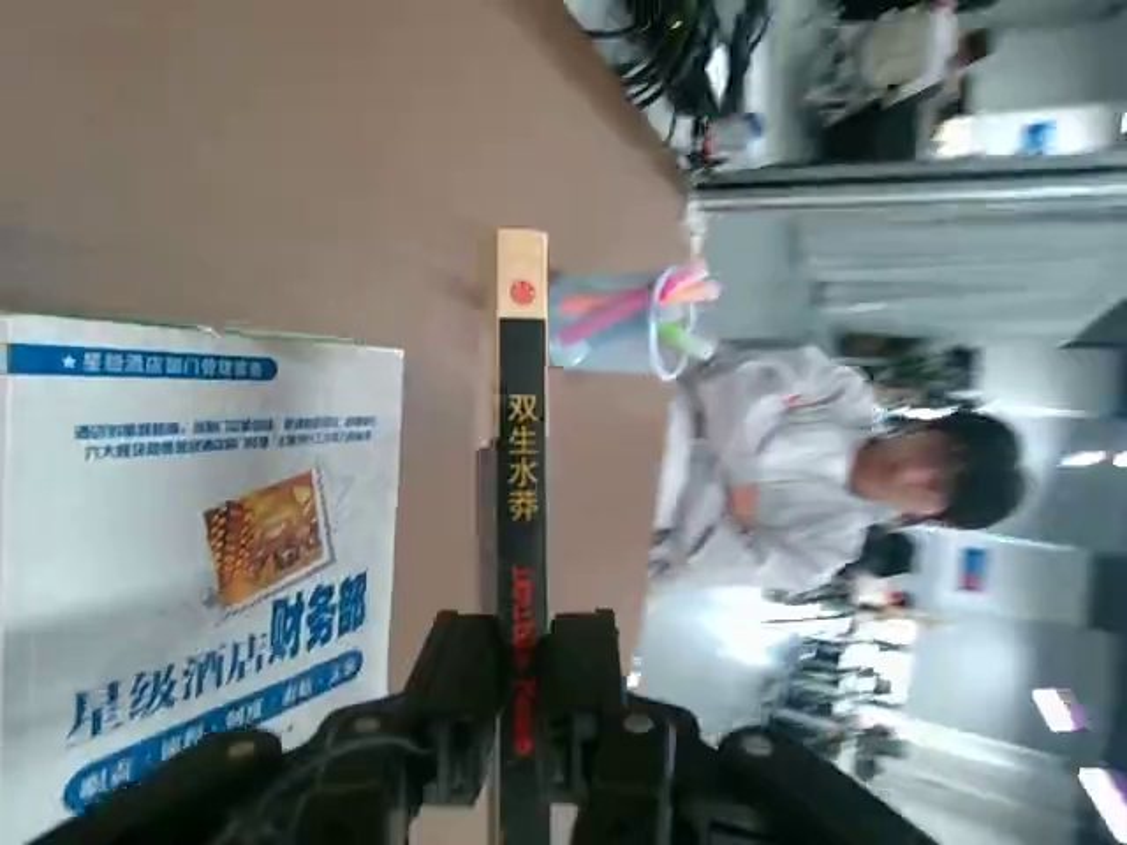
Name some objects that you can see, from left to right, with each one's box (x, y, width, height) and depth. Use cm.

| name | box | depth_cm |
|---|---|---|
| white book | [0, 315, 403, 530] | 25.3 |
| pink marker | [558, 264, 146, 81] | 52.0 |
| black cable bundle | [588, 0, 182, 146] | 63.0 |
| green marker | [659, 322, 56, 39] | 55.7 |

